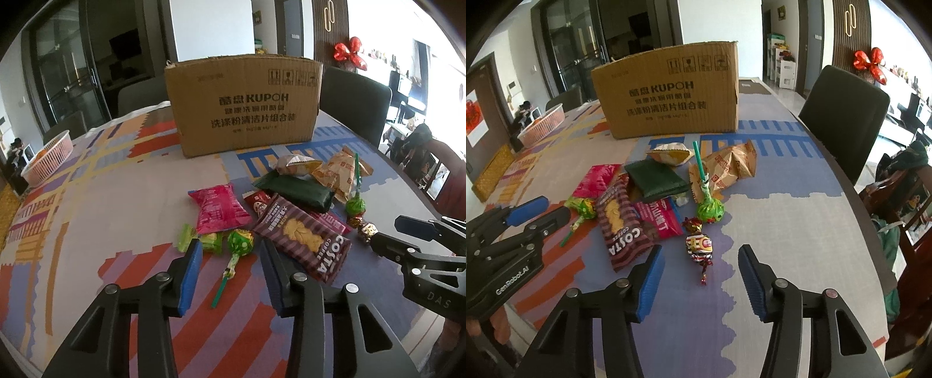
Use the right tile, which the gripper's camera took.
Input: Are the camera and the spot at (794,181) less than 42 cm apart? Write 1 for yes and 0 for no.
Output: 1
Input: ok so the spot at (712,221) and the spot at (703,255), which one is further away from the camera in this shot
Output: The spot at (712,221).
Input: Estimate how far the spot at (797,155) lies from the wrapped candy @ (699,247) in the physical scene. Answer in centimetres. Round it.
Output: 20 cm.
Input: Okay, the spot at (855,222) versus the spot at (590,82): which one's closer to the camera?
Output: The spot at (855,222).
Input: The wrapped candy @ (699,247) and the spot at (589,90): which of them is farther from the lens?
Output: The spot at (589,90).
